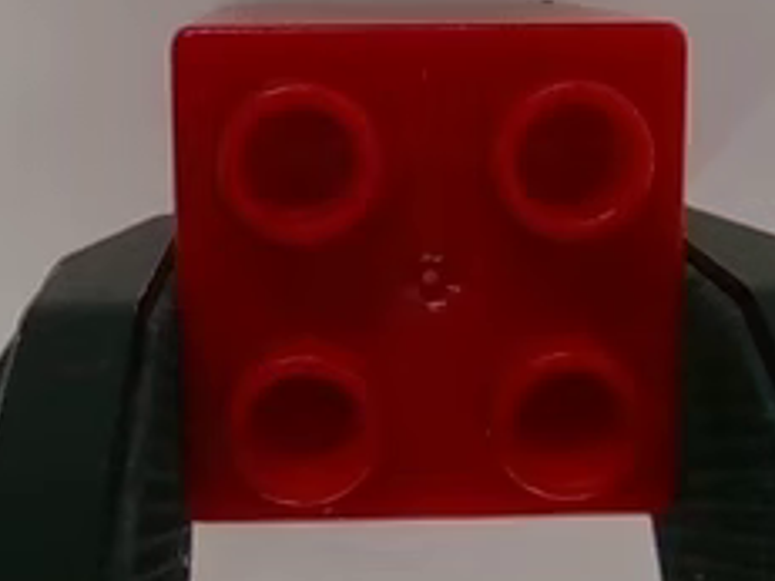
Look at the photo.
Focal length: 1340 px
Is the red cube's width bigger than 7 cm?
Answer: No.
